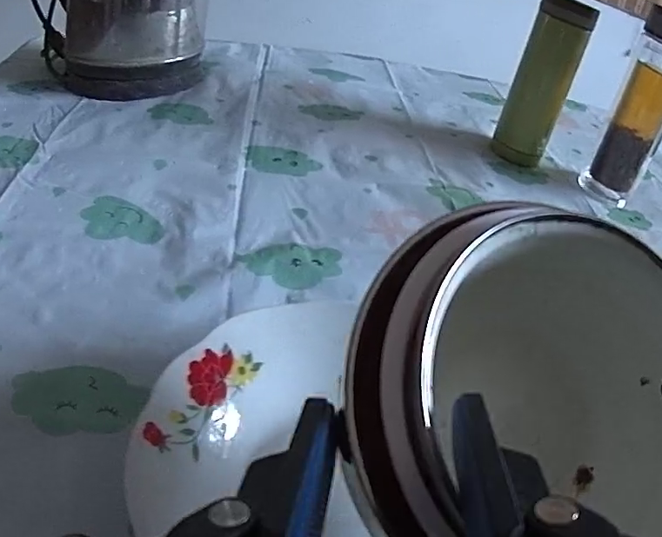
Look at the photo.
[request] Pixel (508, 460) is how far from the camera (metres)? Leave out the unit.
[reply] 0.09
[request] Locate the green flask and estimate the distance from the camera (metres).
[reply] (543, 79), 0.48 metres
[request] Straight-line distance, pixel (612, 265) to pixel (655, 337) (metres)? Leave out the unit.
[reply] 0.03
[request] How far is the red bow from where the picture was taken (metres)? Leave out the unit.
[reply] No red bow in view
